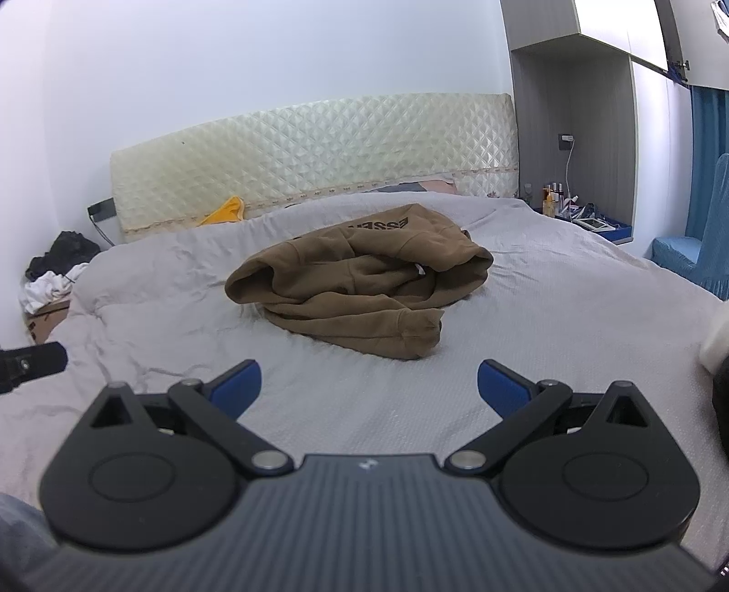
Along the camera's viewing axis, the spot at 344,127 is 50 inches out.
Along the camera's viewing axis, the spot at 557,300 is 25 inches out.
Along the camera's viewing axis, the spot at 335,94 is 51 inches out.
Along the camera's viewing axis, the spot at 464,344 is 22 inches out.
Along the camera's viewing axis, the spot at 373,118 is 51 inches out.
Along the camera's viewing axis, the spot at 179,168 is 46 inches out.
